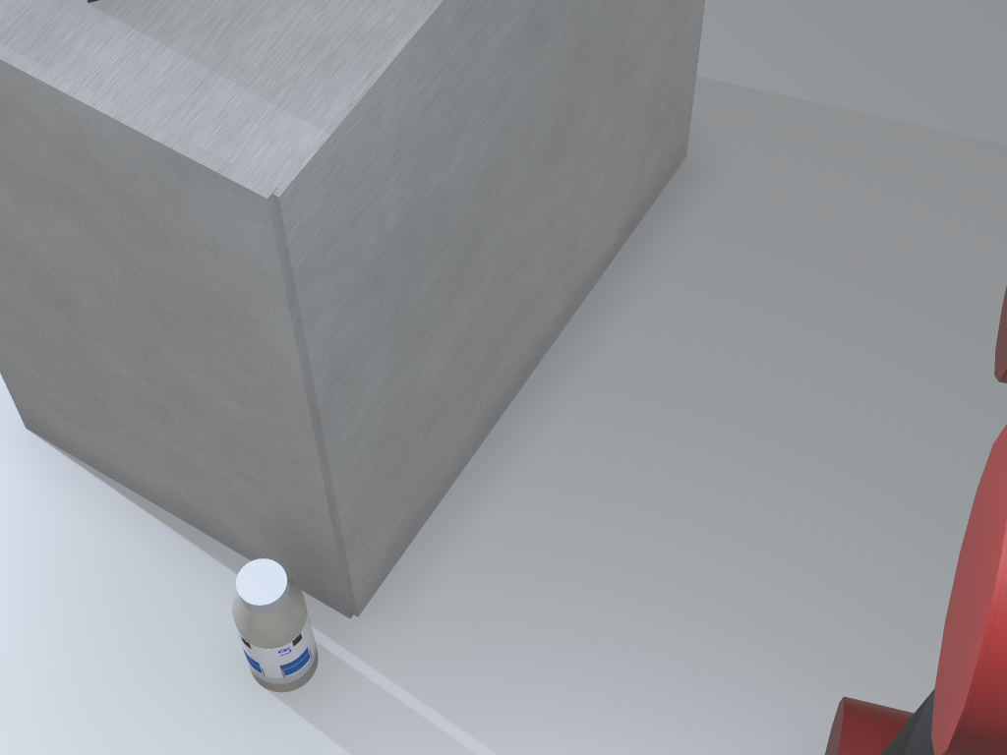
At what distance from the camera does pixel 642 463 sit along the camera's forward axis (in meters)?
1.296

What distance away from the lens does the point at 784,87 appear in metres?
1.459

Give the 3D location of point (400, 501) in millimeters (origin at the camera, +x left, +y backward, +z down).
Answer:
(65, -1206, 78)

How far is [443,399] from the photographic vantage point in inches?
46.63

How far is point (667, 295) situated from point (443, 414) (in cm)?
24.1

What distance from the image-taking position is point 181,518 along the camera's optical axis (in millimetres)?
1276

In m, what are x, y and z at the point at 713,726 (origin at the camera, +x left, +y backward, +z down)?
(-0.132, -1.201, 0.219)

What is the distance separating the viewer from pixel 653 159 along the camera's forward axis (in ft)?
4.432

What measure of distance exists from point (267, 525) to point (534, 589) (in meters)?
0.184

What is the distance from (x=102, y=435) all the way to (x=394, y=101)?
0.420 meters

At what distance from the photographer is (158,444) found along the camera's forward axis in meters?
1.184

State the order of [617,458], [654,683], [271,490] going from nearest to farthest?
1. [271,490]
2. [654,683]
3. [617,458]

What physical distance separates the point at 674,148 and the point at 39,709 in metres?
0.587

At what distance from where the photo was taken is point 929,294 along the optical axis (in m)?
1.363

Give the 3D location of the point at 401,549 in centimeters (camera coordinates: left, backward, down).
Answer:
(6.7, -125.6, 11.2)

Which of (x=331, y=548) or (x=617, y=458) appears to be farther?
(x=617, y=458)

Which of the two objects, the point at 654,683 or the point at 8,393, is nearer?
the point at 654,683

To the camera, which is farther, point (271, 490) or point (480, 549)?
point (480, 549)

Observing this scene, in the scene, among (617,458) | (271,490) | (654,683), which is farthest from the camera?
(617,458)

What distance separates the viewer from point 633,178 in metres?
1.329

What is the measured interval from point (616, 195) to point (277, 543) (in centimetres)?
33.4

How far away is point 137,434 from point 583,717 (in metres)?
0.331

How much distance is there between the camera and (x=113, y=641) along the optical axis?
4.050ft
